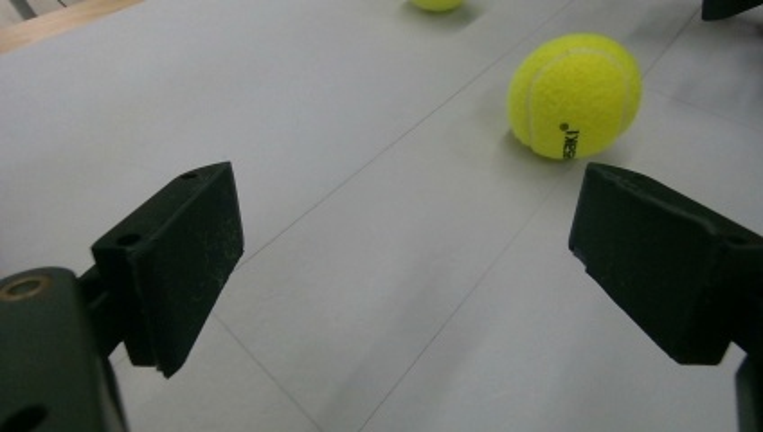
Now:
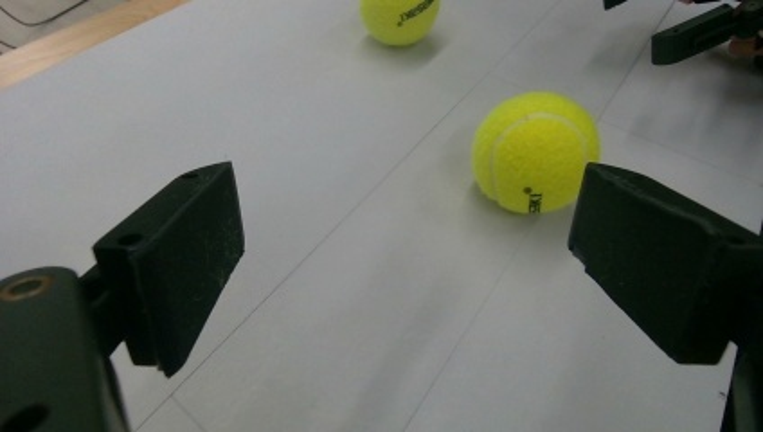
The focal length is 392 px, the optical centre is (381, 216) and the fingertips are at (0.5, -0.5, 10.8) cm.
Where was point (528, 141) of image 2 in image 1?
[568, 75]
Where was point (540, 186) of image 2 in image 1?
[578, 121]
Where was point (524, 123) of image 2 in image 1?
[565, 57]
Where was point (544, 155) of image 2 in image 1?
[583, 88]
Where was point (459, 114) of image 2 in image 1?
[495, 72]
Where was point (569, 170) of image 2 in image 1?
[609, 105]
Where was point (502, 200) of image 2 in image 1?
[537, 143]
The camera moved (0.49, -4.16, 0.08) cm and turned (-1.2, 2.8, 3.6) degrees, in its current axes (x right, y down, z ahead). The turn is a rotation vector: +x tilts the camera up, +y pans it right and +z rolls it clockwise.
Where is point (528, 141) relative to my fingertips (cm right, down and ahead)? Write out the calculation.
In image 1: (568, 75)
Lens distortion: small
Without the rotation = (568, 75) rotated by (1.2, -2.8, -3.6) degrees = (537, 58)
Shift in y = 58 - 141 = -83 px
Pixels from centre = 58 - 216 = -158 px
Depth = (focal length × move down - pixels from centre × move ahead) / shift = (392 × (-4.16) - (-158) × 0.08) / (-83) = (-1630.72 - (-12.64)) / (-83) = -1618.08 / (-83) = 19.5 cm
Right of the camera = (x - centre x) × depth / focal length = (528 - 381) × 19.5 / 392 = 7.3 cm
Down from the camera = (y - centre y) × depth / focal length = (141 - 216) × 19.5 / 392 = -3.7 cm
From the fingertips = (right, down, depth) - fingertips = (7.3, -3.7, 19.5) - (0.5, -0.5, 10.8) = (6.8, -3.2, 8.7) cm
Is that point where the fingertips would close? no
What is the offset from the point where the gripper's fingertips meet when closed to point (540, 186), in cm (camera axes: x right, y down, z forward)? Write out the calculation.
In image 1: (578, 121)
Lens distortion: small
Without the rotation = (578, 121) rotated by (1.2, -2.8, -3.6) degrees = (549, 103)
Shift in y = 103 - 186 = -83 px
Pixels from centre = 103 - 216 = -113 px
Depth = (focal length × move down - pixels from centre × move ahead) / shift = (392 × (-4.16) - (-113) × 0.08) / (-83) = (-1630.72 - (-9.04)) / (-83) = -1621.68 / (-83) = 19.5 cm
Right of the camera = (x - centre x) × depth / focal length = (540 - 381) × 19.5 / 392 = 7.9 cm
Down from the camera = (y - centre y) × depth / focal length = (186 - 216) × 19.5 / 392 = -1.5 cm
From the fingertips = (right, down, depth) - fingertips = (7.9, -1.5, 19.5) - (0.5, -0.5, 10.8) = (7.4, -1.0, 8.7) cm
Is that point where the fingertips would close? no
